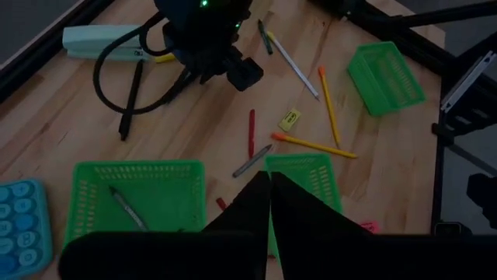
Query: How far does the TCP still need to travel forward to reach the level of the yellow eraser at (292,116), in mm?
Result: approx. 362mm
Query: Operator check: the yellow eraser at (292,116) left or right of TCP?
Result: right
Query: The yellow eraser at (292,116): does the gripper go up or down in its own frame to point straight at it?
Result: down
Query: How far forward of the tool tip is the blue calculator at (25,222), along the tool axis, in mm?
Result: approx. 140mm
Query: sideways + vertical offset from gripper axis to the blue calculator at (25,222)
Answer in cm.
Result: left: 26.8cm; down: 12.8cm
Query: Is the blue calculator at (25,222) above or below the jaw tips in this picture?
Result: below
